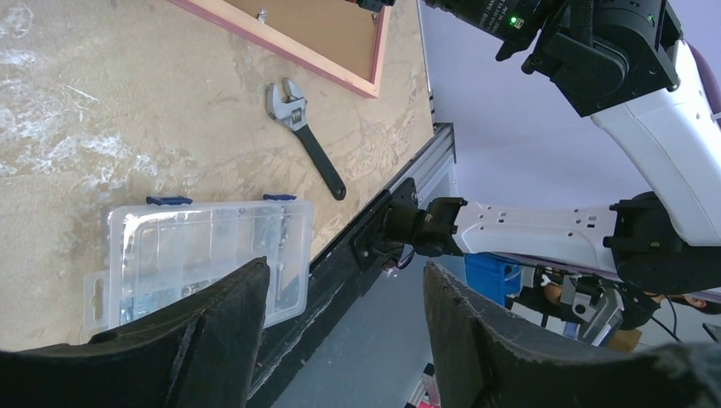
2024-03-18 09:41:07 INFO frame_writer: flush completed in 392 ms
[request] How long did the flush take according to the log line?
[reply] The flush took 392 ms.
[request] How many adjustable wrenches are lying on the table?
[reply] Just one.
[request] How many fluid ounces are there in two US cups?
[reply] Two US cups contain 16 US fluid ounces.
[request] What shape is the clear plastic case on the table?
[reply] The clear plastic case is rectangular with rounded corners.
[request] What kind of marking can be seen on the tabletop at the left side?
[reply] The tan tabletop has whitish, patchy smears and streaks on it.
[request] How far would the fingers have to move in a straight line to touch the wrench at (x=303, y=139)?
[reply] ~316 millimetres
